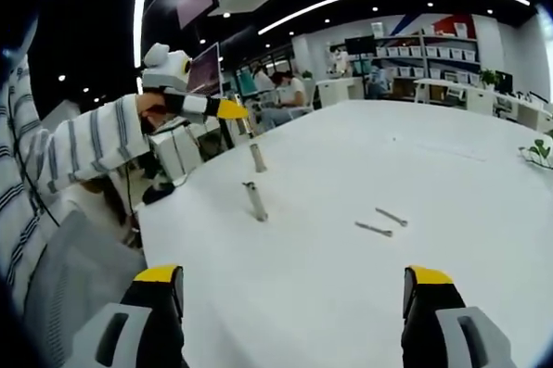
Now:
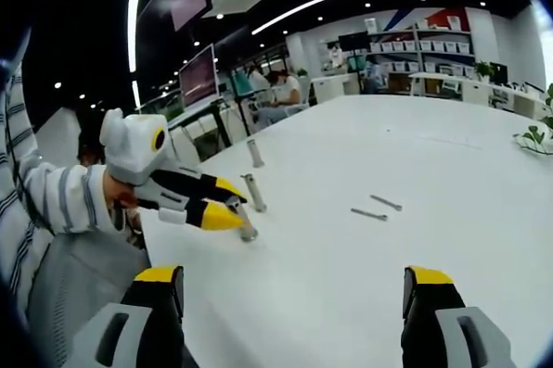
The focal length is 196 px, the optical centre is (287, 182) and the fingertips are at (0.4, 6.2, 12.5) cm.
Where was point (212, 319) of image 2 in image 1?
[212, 319]
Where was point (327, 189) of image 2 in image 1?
[331, 199]
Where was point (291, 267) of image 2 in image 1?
[293, 279]
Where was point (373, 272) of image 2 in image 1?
[376, 289]
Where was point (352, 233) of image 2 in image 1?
[355, 247]
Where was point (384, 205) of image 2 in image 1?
[389, 219]
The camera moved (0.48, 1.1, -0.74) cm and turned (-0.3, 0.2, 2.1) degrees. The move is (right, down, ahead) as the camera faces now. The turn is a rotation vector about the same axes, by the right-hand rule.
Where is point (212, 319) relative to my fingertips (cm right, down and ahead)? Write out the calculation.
Same point in image 1: (212, 319)
Lens distortion: too large to triangulate
Depth by eye ~ 15.9 cm
Right of the camera ~ -7.9 cm
Down from the camera ~ 14.6 cm
Offset = (right, down, depth) - fingertips = (-7.9, 14.6, 15.9) - (0.4, 6.2, 12.5) = (-8.3, 8.4, 3.4) cm
Between the fingers? no
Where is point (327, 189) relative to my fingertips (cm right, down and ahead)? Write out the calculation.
Same point in image 1: (331, 199)
Lens distortion: small
Corrected for the turn = (331, 199) rotated by (0.3, -0.2, -2.1) degrees = (331, 196)
Shift in y = 196 - 189 = 7 px, too small to triangulate
Depth by eye ~ 31.3 cm
Right of the camera = (x - centre x) * depth / focal length = (327 - 287) * 31.3 / 196 = 6.4 cm
Down from the camera = (y - centre y) * depth / focal length = (189 - 182) * 31.3 / 196 = 1.1 cm
Offset = (right, down, depth) - fingertips = (6.4, 1.1, 31.3) - (0.4, 6.2, 12.5) = (6.0, -5.1, 18.8) cm
Between the fingers? no
